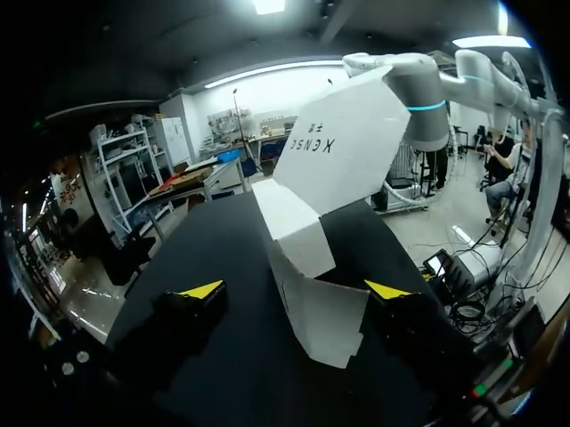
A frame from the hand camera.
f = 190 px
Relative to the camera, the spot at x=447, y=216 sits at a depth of 1.52 meters.
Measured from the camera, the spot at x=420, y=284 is 0.26 meters away.
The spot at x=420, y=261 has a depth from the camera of 1.18 meters.
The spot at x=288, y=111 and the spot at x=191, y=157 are 2.50 meters apart.
